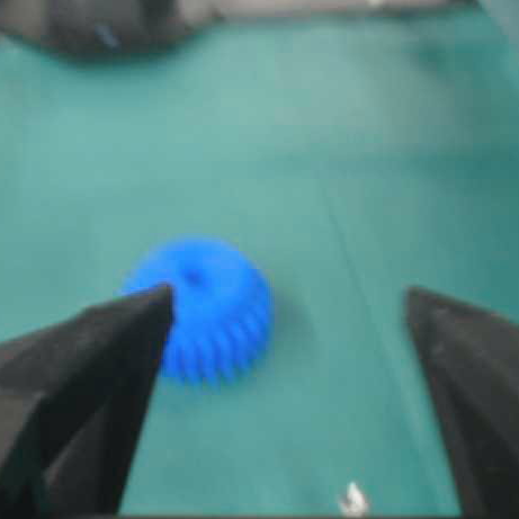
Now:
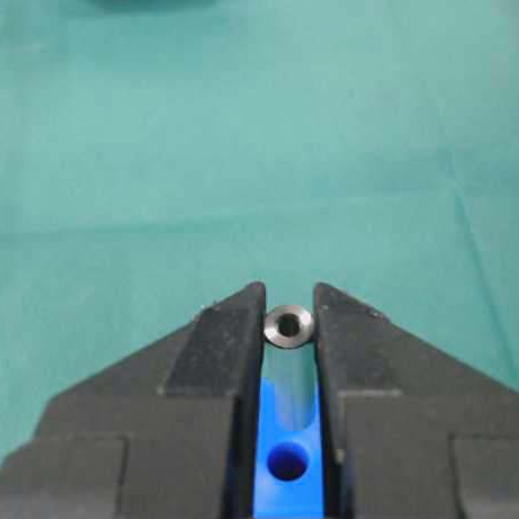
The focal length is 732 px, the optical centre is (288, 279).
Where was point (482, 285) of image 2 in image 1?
[329, 202]
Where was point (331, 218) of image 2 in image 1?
[229, 170]
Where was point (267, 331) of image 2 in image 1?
moved
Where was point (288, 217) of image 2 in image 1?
[200, 170]
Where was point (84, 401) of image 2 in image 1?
on the gripper
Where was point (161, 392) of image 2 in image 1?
on the gripper
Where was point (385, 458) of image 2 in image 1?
on the gripper
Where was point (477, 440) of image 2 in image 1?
on the gripper
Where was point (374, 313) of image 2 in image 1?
on the gripper
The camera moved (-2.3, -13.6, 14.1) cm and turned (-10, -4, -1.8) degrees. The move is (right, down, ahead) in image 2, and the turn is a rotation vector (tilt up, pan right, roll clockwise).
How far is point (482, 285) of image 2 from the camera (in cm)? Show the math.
Match in image 1: (329, 202)
Lens distortion: small
With the camera's turn undone = (329, 202) rotated by (10, 4, 1.8) degrees = (388, 70)
Disparity in y = 70 - 285 = -215 px
Pixels from centre = 70 - 279 = -209 px
Depth = (focal length · move down - pixels from centre · move ahead) / disparity = (732 · (-13.6) - (-209) · 14.1) / (-215) = (-9955.2 - (-2946.9)) / (-215) = -7008.3 / (-215) = 32.6 cm
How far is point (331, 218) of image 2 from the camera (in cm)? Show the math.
Match in image 1: (229, 170)
Lens distortion: small
With the camera's turn undone = (229, 170) rotated by (10, 4, 1.8) degrees = (285, 34)
Disparity in y = 34 - 218 = -184 px
Pixels from centre = 34 - 279 = -245 px
Depth = (focal length · move down - pixels from centre · move ahead) / disparity = (732 · (-13.6) - (-245) · 14.1) / (-184) = (-9955.2 - (-3454.5)) / (-184) = -6500.7 / (-184) = 35.3 cm
